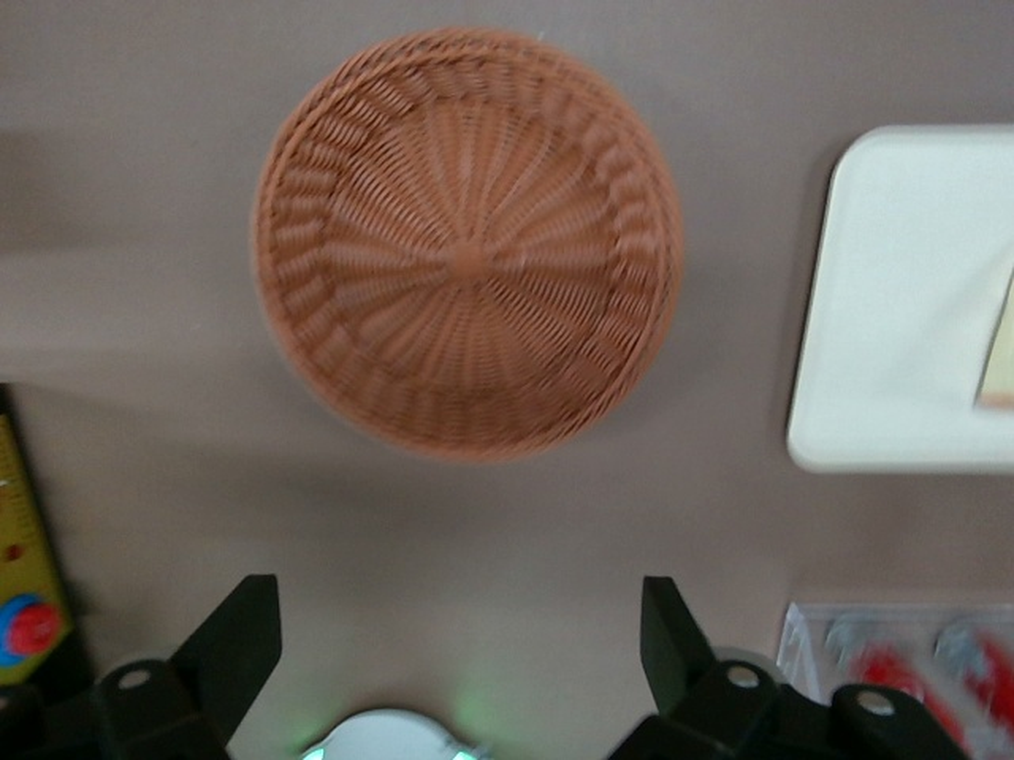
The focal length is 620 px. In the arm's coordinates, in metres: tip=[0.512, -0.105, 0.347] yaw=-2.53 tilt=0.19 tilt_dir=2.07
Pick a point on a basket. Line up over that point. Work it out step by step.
Basket: pixel (469, 230)
Going straight down, the gripper lands at: (501, 309)
Gap right in the picture: about -0.023 m
Gap up in the picture: about 0.060 m
Picture right, in the arm's axes = (cos(yaw), sin(yaw)) = (cos(-2.53), sin(-2.53)) = (-0.819, -0.574)
Picture up, in the arm's axes = (-sin(yaw), cos(yaw)) = (0.574, -0.819)
Move = gap right * picture right + gap up * picture up = -0.023 * (-0.819, -0.574) + 0.060 * (0.574, -0.819) = (0.053, -0.036) m
New position = tip + move = (0.512, -0.105) + (0.053, -0.036) = (0.565, -0.141) m
Length of the move = sqrt(0.053^2 + (-0.036)^2) = 0.064 m
Lined up before moving (within 0.02 m)? 0.064 >= 0.02, so no
